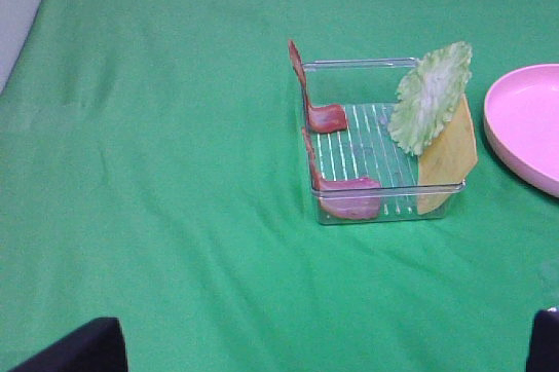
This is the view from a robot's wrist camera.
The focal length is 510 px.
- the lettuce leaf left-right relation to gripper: Right.
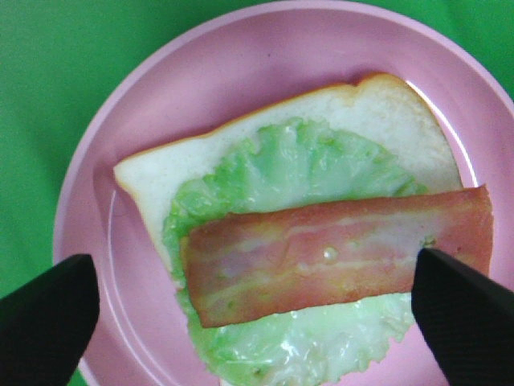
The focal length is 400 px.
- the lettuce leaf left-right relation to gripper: Right.
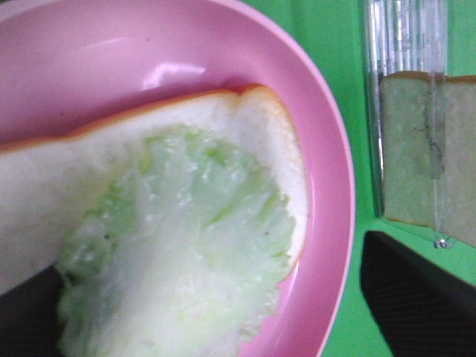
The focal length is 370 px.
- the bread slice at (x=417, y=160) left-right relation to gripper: Right.
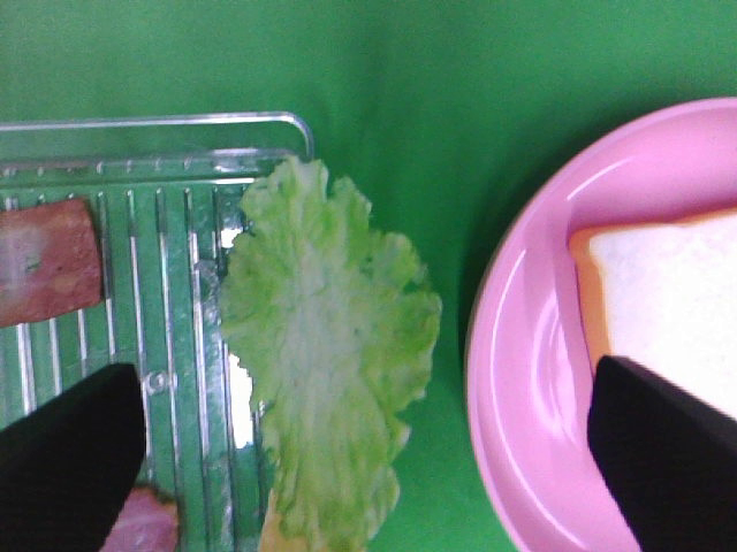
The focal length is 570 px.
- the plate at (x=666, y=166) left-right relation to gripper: Right.
